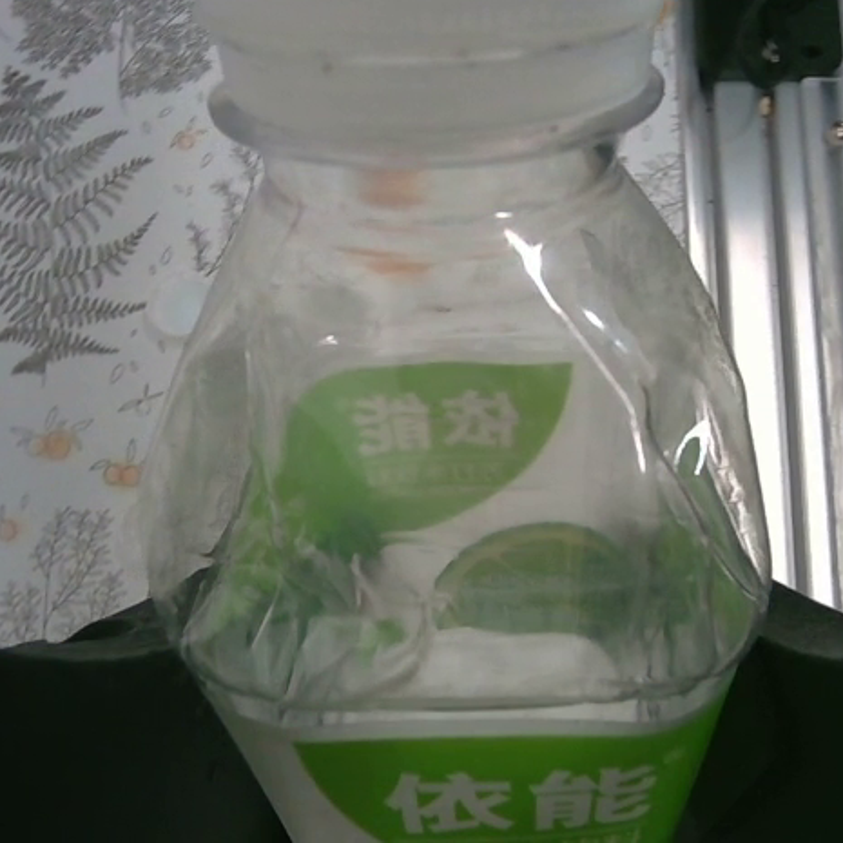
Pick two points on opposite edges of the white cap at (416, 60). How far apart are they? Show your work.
Actual span ~ 21.0 cm
Endpoints: (222, 60), (649, 60)
Span in the image = 649 - 222 = 427 px
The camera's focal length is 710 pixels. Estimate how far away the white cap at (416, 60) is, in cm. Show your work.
Depth = focal length * actual span / span in the image = 710 * 21.0 / 427 = 34.9 cm
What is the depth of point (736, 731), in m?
0.068
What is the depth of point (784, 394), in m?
0.327
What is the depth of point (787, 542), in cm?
31.6
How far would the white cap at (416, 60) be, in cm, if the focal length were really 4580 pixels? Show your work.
Depth = focal length * actual span / span in the image = 4580 * 21.0 / 427 = 225.2 cm
